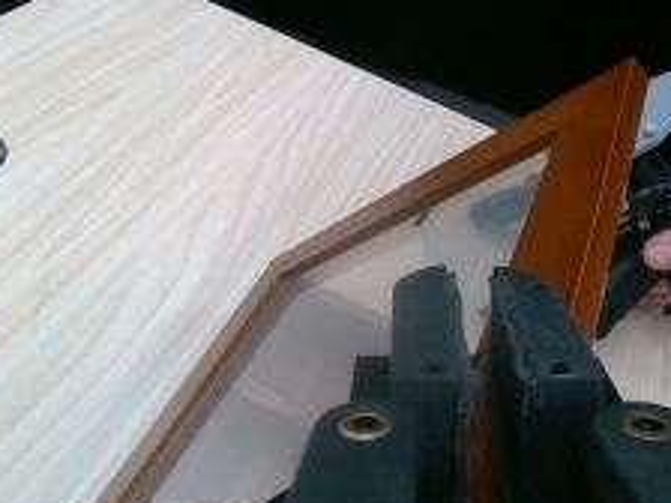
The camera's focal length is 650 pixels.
Pixel (x=277, y=58) has a depth from the camera of 54.1 cm.
Of pixel (x=387, y=483) and pixel (x=151, y=351), the one farther from the camera is pixel (x=151, y=351).
From the viewpoint of this photo, pixel (x=645, y=387) is 38.1 cm away.
As for pixel (x=121, y=288) and pixel (x=561, y=267), the farther away is pixel (x=121, y=288).
Measured from the camera, pixel (x=375, y=465) is 6.5 cm away.
Going straight from pixel (x=375, y=465) to pixel (x=561, y=267) covers 8.8 cm.
